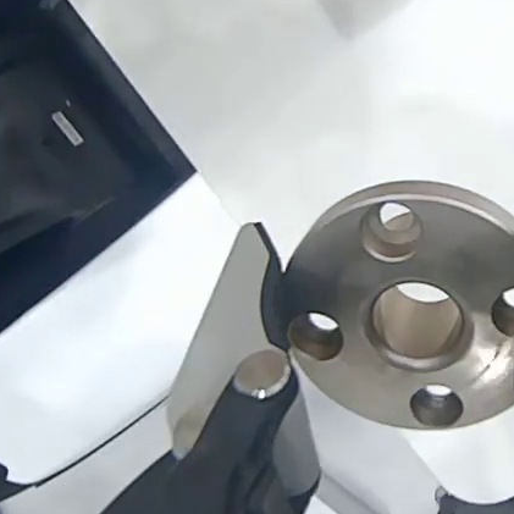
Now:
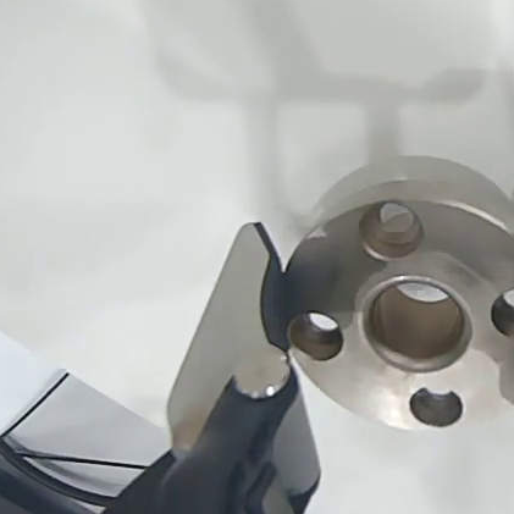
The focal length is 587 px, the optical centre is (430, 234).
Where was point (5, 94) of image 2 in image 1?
[328, 138]
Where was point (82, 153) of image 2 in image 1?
[351, 169]
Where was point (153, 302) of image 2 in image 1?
hidden
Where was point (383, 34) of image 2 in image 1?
[494, 136]
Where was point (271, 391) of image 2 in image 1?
on the gripper
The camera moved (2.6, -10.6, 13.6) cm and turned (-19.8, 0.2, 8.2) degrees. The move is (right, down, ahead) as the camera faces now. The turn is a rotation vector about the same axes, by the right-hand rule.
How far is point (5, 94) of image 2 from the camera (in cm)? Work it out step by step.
Same point in image 1: (328, 138)
Lens distortion: too large to triangulate
Depth ≈ 12.3 cm
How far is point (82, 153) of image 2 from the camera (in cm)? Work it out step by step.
Same point in image 1: (351, 169)
Lens distortion: small
Corrected for the turn = (351, 169) rotated by (19.8, -0.2, -8.2) degrees = (316, -39)
Disparity in x = 316 - 82 = 234 px
Pixels from centre = 316 - 430 = -114 px
Depth = (focal length × move right - pixels from centre × move ahead) / disparity = (587 × 2.6 - (-114) × 13.6) / 234 = (1526.2 - (-1550.4)) / 234 = 3076.6 / 234 = 13.1 cm
